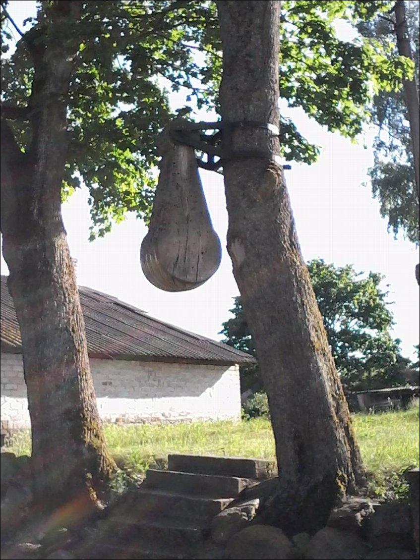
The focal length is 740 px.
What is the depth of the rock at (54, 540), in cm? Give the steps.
Edge pixels: (41, 545), (71, 534)
Physical span ~ 29.2 cm
Apparent span = sqrt((71 - 41)**2 + (545 - 534)**2) = 32 px
Distance from the camera = focal length * physical span / apparent span = 740 * 29.2 / 32 = 675.2 cm
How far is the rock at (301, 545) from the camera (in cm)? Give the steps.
Edge pixels: (301, 532), (301, 557)
Physical span ~ 18.6 cm
Apparent span = 557 - 532 = 25 px
Distance from the camera = focal length * physical span / apparent span = 740 * 18.6 / 25 = 550.6 cm
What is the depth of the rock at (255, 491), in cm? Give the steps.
Edge pixels: (238, 501), (278, 483)
Physical span ~ 38.2 cm
Apparent span = sqrt((278 - 238)**2 + (501 - 483)**2) = 44 px
Distance from the camera = focal length * physical span / apparent span = 740 * 38.2 / 44 = 642.5 cm
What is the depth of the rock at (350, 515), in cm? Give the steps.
Edge pixels: (329, 515), (372, 515)
Physical span ~ 31.2 cm
Apparent span = 372 - 329 = 43 px
Distance from the camera = focal length * physical span / apparent span = 740 * 31.2 / 43 = 536.9 cm
